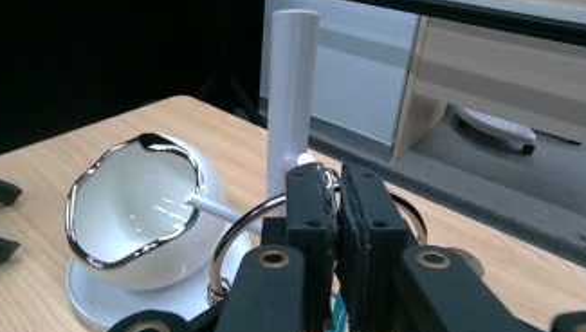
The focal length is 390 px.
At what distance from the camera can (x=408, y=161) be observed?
171.3 centimetres

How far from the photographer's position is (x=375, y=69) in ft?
5.147

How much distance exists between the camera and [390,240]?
7.9 cm

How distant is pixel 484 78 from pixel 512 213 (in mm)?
512

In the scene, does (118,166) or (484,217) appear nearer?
(118,166)

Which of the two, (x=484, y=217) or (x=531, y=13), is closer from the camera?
(x=531, y=13)

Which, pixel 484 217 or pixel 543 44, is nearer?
pixel 543 44

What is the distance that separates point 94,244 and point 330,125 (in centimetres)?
154.5

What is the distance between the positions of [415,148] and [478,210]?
45.4cm

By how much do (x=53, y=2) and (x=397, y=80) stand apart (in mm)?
1162

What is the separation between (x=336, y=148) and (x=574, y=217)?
95.9 cm

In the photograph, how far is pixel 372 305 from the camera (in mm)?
81

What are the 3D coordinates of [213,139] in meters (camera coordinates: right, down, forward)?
(-0.120, -0.039, 0.594)

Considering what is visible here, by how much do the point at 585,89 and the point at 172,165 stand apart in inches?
52.70

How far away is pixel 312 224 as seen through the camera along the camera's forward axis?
0.274ft

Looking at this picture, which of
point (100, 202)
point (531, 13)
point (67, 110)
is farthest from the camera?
point (67, 110)

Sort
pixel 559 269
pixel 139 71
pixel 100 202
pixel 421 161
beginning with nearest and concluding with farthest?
1. pixel 100 202
2. pixel 559 269
3. pixel 139 71
4. pixel 421 161

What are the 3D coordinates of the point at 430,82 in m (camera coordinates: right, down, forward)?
(0.525, -0.321, 1.499)

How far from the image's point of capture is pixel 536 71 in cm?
126.4

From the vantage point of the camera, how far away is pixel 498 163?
68.72 inches

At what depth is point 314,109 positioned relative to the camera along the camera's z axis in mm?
1843

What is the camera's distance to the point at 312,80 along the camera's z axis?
0.574 feet

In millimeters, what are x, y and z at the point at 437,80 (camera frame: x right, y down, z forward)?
(545, -323, 1478)
